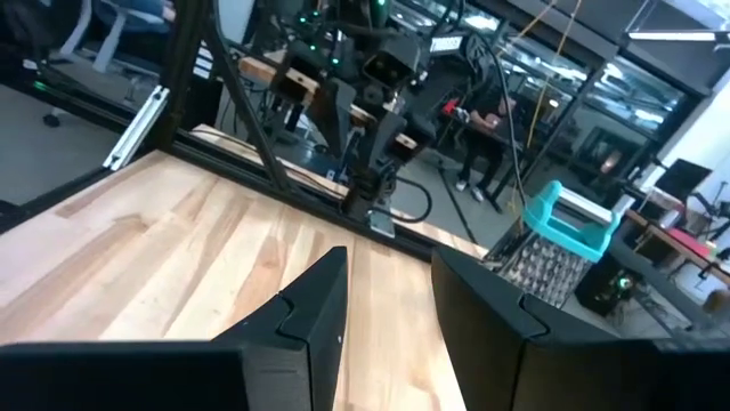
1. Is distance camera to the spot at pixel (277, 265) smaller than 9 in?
no
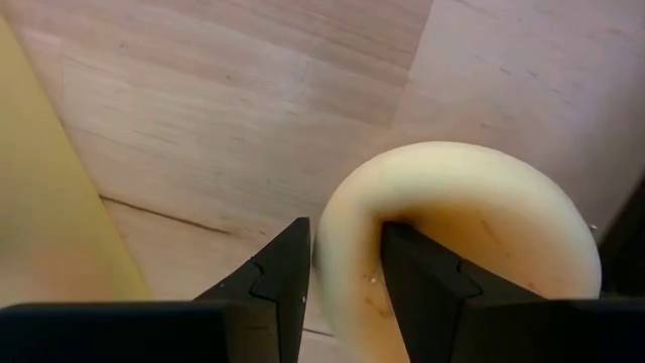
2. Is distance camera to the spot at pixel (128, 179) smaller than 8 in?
yes
